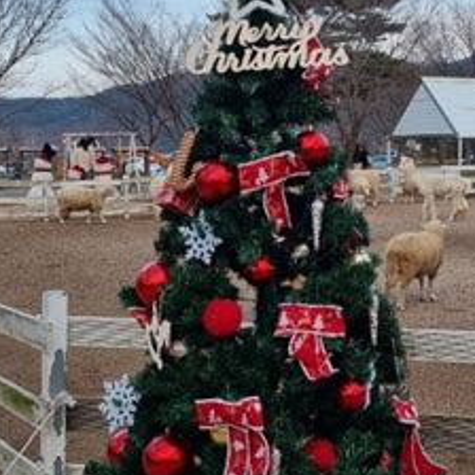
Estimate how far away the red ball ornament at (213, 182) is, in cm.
285.0
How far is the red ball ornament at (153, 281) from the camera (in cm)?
293.9
